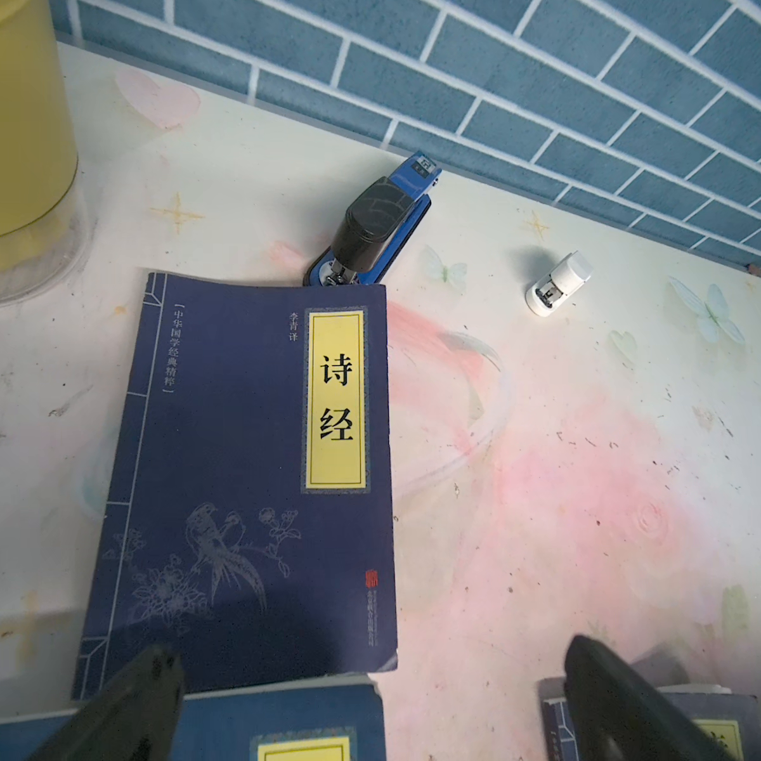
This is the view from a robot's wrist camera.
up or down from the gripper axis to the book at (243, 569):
down
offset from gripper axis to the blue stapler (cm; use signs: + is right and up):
(0.6, 6.9)
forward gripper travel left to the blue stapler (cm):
20.0
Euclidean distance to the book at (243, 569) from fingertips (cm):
11.3
